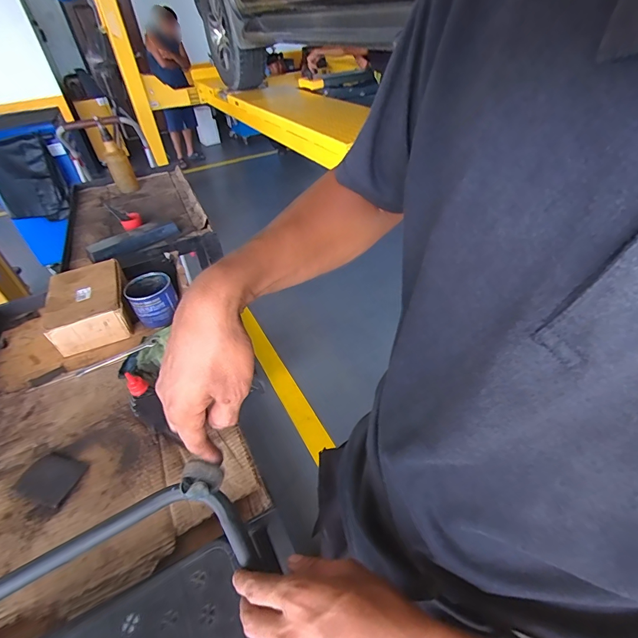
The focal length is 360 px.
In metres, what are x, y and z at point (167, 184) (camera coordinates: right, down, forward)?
(-0.681, -0.606, 1.617)

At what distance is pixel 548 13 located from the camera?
163 mm

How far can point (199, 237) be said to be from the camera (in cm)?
112.1

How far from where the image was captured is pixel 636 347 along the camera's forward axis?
0.485ft

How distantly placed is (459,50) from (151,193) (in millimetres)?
1598

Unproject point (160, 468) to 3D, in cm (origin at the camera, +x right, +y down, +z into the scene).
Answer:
(-25.6, 24.2, 58.1)

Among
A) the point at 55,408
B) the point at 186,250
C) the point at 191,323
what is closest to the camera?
the point at 191,323

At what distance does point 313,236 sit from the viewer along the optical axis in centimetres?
35.5

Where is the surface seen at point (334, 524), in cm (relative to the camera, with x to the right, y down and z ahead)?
(2.1, 29.2, 51.0)

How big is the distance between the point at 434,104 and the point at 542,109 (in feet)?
0.29

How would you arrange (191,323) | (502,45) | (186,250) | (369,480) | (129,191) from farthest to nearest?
(129,191) → (186,250) → (369,480) → (191,323) → (502,45)

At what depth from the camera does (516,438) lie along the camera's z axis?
21.2cm

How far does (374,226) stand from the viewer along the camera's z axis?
0.41 metres

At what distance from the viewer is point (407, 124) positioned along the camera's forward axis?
0.29 metres

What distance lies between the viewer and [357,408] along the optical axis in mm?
1674

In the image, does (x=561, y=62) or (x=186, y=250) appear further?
(x=186, y=250)

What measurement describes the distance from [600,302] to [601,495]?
0.11 meters

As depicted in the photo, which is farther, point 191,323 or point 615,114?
point 191,323

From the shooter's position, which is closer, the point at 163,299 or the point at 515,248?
the point at 515,248

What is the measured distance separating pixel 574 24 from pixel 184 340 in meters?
0.29

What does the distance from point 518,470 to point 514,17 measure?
0.819 ft

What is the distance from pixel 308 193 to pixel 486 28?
21.3cm

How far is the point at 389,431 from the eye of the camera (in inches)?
13.07
